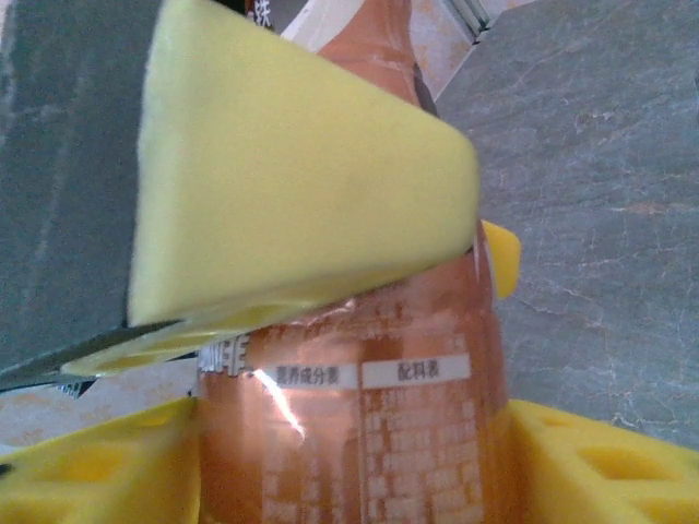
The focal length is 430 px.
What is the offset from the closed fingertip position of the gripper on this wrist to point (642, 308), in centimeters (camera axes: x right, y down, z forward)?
(19.6, -0.1, 19.5)

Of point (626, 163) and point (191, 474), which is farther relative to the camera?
point (626, 163)

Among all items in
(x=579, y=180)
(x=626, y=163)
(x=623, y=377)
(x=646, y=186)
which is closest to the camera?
(x=623, y=377)

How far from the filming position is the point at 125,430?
0.075 metres

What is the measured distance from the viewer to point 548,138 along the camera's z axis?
0.442 meters

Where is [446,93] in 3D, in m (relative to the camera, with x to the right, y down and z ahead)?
(0.141, -0.253, 0.652)

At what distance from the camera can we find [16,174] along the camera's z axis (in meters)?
0.050

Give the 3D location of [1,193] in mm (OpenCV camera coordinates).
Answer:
(-43, -8, 51)

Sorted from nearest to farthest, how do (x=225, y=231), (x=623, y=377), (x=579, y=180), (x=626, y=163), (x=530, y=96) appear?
(x=225, y=231), (x=623, y=377), (x=626, y=163), (x=579, y=180), (x=530, y=96)

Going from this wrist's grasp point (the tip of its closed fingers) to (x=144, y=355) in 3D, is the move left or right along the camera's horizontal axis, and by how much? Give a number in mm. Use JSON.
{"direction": "left", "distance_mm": 32}

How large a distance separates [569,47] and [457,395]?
1.848 ft

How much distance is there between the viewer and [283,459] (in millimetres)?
64

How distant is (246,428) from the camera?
67 millimetres

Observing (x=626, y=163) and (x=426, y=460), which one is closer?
(x=426, y=460)

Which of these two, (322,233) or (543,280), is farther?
(543,280)

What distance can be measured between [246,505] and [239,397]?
17 millimetres

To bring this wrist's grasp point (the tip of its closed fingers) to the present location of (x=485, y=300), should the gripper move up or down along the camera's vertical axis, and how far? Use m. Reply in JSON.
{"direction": "up", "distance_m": 0.028}

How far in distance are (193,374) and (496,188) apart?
1.846 ft

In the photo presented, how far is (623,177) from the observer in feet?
1.159

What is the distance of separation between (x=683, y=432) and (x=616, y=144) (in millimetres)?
248

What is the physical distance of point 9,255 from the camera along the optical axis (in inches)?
1.96

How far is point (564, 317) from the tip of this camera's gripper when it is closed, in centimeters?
28.1

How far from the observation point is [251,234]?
0.045 metres

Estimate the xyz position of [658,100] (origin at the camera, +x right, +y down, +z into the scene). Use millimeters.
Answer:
(266, -138, 369)

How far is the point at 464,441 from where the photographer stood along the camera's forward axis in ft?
0.220

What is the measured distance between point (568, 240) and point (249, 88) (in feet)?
1.201
